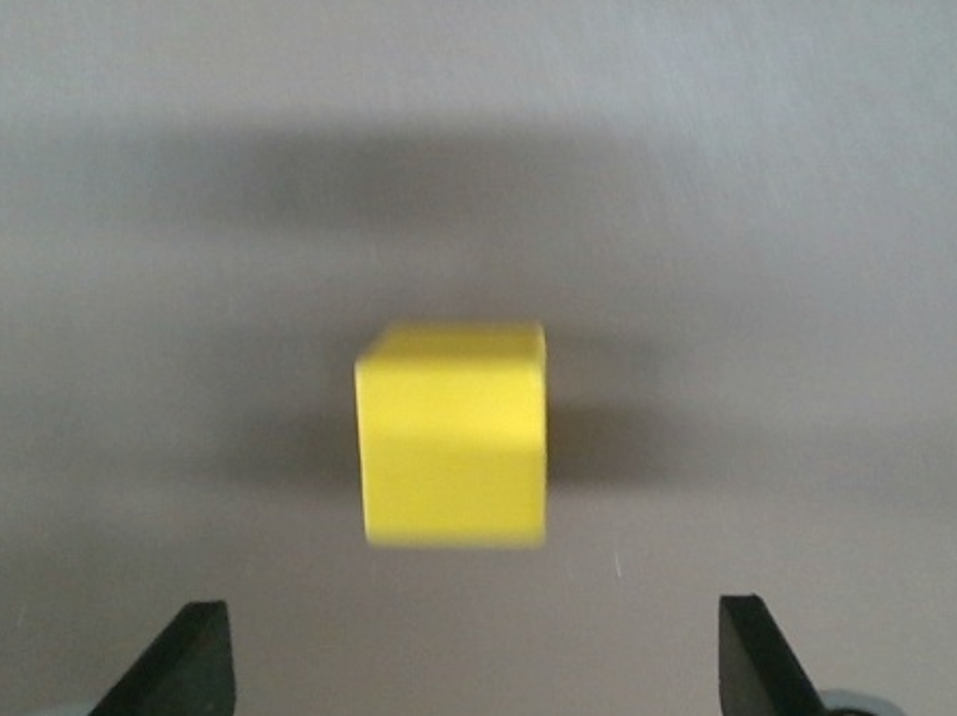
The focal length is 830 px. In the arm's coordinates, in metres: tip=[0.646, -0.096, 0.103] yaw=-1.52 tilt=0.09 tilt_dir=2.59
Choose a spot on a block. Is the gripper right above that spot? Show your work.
Block: at (451, 395)
Spot straight below the gripper: (500, 491)
Gap right in the picture ≈ -0.012 m
Gap up in the picture ≈ 0.027 m
Picture right, in the arm's axes = (cos(yaw), sin(yaw)) = (cos(-1.52), sin(-1.52)) = (0.051, -0.999)
Picture up, in the arm's axes = (-sin(yaw), cos(yaw)) = (0.999, 0.051)
Move = gap right × picture right + gap up × picture up = -0.012 × (0.051, -0.999) + 0.027 × (0.999, 0.051) = (0.026, 0.013) m
New position = tip + move = (0.646, -0.096) + (0.026, 0.013) = (0.672, -0.083) m
Length of the move = √(0.026² + 0.013²) = 0.029 m
Lined up (within 0.02 m)? 0.029 ≥ 0.02, so no
